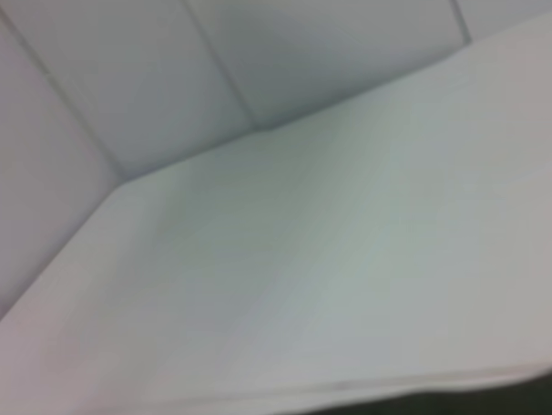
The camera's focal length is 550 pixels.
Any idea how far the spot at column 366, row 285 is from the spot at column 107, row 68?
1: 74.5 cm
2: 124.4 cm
1
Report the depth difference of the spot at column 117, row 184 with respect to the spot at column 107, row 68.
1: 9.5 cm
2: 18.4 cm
2
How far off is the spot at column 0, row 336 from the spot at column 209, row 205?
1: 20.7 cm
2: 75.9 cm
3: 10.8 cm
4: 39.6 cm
4
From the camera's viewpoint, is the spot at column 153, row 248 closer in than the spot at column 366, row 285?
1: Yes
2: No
2
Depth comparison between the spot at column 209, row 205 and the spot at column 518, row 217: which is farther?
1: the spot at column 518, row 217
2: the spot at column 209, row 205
2
